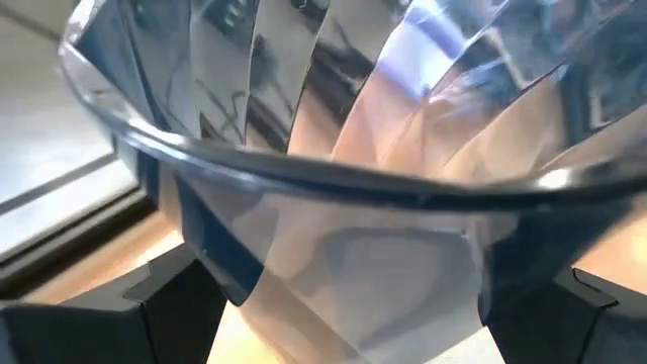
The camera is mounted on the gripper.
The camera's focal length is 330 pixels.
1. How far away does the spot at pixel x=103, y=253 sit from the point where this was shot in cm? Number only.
22.4
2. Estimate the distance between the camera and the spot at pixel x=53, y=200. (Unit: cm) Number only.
129.8
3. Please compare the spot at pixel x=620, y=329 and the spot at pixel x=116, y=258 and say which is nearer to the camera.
spot at pixel x=620, y=329
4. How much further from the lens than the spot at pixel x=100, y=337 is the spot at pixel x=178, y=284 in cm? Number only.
2.0
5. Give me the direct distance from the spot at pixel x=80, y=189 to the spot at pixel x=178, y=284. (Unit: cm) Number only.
163.4
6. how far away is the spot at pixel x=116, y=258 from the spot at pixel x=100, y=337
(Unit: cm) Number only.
20.8
